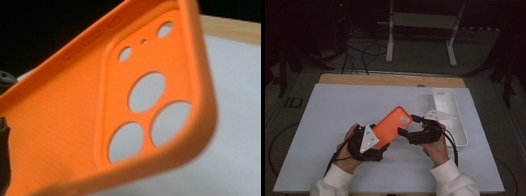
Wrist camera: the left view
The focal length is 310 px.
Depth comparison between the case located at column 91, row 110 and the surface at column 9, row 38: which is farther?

The surface at column 9, row 38

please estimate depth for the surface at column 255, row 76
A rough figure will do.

37 centimeters

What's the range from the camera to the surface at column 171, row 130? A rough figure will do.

32 centimeters

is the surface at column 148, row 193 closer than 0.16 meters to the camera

No

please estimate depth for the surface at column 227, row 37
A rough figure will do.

49 centimeters

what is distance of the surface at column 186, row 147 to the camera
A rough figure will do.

8 centimeters

